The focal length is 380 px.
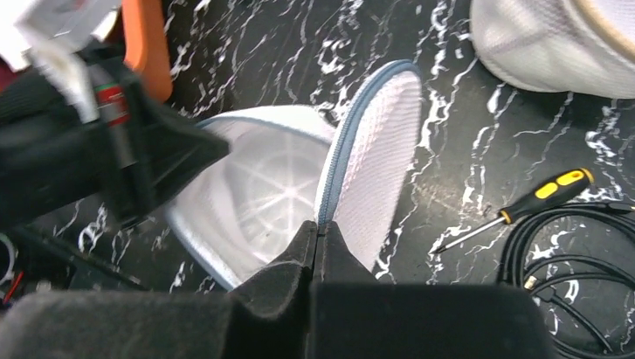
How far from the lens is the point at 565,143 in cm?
35.9

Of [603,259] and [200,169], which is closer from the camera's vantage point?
[200,169]

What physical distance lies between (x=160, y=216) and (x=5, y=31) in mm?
246

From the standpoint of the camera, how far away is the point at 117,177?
0.676 feet

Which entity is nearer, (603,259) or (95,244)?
(603,259)

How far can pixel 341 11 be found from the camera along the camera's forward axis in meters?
0.44

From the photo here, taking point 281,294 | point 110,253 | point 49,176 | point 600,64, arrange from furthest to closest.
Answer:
point 110,253
point 600,64
point 49,176
point 281,294

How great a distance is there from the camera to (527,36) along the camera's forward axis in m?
0.31

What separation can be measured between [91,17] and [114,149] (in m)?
0.06

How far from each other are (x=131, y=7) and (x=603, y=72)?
0.42 meters

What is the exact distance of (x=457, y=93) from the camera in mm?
392

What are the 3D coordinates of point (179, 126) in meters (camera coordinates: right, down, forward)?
(-0.087, -0.034, 0.246)

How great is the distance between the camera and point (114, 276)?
45.9cm

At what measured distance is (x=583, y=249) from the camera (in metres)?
0.34

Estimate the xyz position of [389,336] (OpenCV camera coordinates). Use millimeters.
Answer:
(6, 13, 31)

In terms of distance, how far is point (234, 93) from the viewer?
456 mm

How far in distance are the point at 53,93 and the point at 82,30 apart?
4.2 cm

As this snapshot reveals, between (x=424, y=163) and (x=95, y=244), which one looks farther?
(x=95, y=244)

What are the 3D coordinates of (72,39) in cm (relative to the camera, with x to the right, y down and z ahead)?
(-10.6, -6.1, 16.9)

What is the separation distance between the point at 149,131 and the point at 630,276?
1.327ft

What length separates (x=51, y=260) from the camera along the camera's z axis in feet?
1.58

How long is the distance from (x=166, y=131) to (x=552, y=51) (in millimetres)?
301

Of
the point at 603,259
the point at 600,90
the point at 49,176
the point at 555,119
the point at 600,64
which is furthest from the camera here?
the point at 555,119
